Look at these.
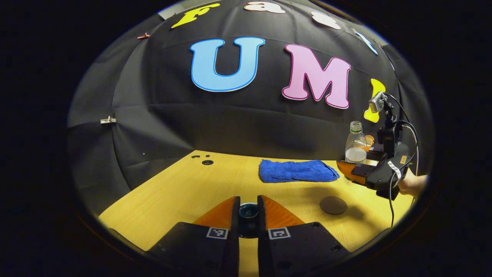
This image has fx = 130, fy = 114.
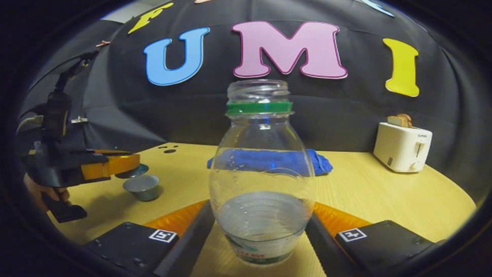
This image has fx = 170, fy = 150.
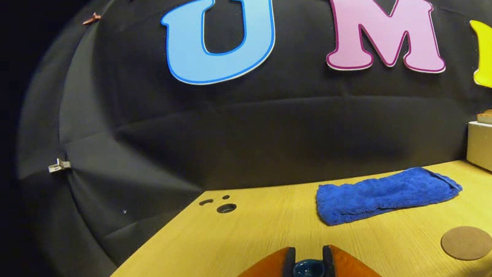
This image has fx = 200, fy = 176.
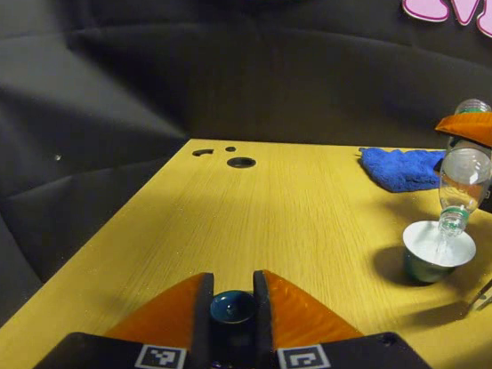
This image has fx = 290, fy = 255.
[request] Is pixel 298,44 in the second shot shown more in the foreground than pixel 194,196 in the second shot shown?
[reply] No.
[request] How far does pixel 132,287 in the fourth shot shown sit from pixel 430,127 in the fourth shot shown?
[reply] 27.1 inches.
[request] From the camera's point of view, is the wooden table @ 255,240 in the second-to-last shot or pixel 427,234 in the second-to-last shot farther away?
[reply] The wooden table @ 255,240 in the second-to-last shot.
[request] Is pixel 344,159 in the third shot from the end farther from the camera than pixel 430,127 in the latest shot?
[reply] No.
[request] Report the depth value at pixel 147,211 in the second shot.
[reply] 9.5 inches.
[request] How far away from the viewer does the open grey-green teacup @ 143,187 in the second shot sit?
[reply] 10.9 inches.
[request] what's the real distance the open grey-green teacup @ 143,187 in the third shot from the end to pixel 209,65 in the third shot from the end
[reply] 18.8 inches.
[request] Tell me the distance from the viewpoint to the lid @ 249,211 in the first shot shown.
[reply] 4.5 inches.
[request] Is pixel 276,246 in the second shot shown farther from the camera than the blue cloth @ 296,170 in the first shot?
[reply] No.
